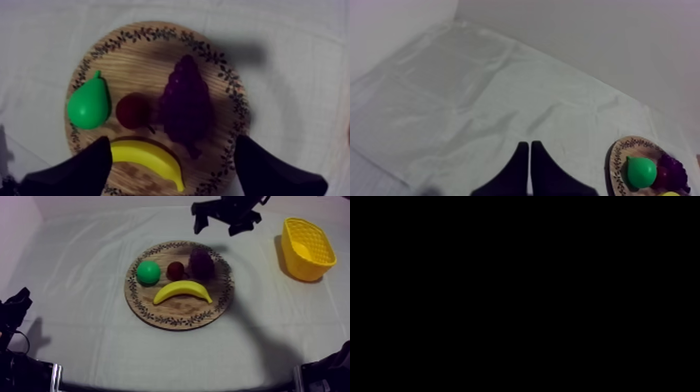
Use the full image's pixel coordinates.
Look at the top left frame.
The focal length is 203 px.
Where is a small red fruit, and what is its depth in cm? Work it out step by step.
Location: (133, 110)
Edge pixels: (130, 93), (135, 128)
Span in pixels = √((135 - 130)² + (128 - 93)²) = 35 px
True span ≈ 4.8 cm
Distance = focal length × true span / span in pixels = 203 × 4.8 / 35 = 27.8 cm
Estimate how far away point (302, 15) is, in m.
0.258
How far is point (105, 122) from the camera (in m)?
0.315
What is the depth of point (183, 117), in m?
0.240
